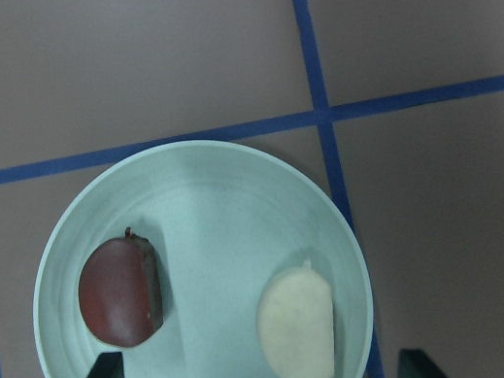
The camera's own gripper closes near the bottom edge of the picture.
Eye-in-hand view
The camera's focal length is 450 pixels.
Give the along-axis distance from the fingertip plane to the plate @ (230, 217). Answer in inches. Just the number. 5.1
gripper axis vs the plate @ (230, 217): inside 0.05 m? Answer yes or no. yes
